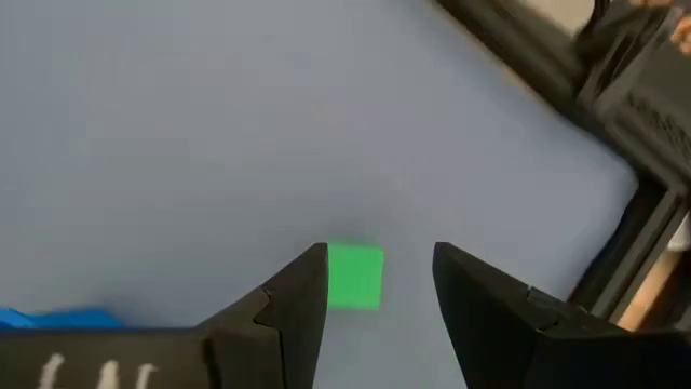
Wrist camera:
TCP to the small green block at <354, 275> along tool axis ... 37 mm.
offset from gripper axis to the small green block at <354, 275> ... Left by 7 mm / down by 31 mm.
